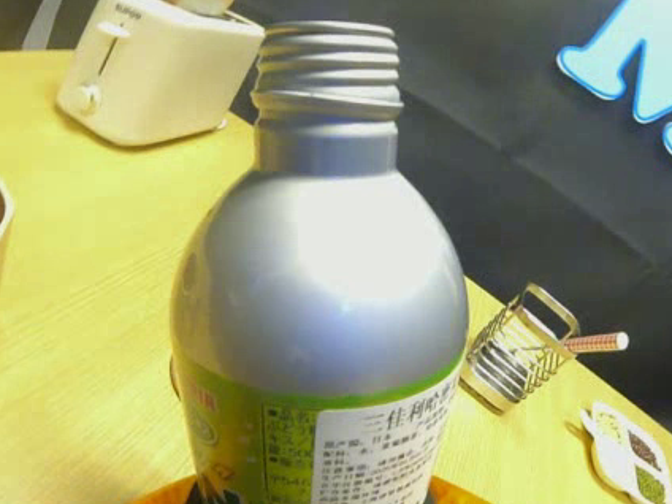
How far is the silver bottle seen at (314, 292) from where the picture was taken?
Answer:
8.1 cm.
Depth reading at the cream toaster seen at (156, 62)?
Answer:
44.8 cm.
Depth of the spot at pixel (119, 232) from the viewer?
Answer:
39.6 cm.
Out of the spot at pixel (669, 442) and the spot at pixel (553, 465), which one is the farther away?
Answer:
The spot at pixel (669, 442).
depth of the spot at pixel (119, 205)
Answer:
42.7 cm.
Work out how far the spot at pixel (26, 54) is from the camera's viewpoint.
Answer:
64.3 cm.
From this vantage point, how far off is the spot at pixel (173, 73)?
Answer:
47.4 cm.
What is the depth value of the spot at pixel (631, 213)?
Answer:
65.6 cm.
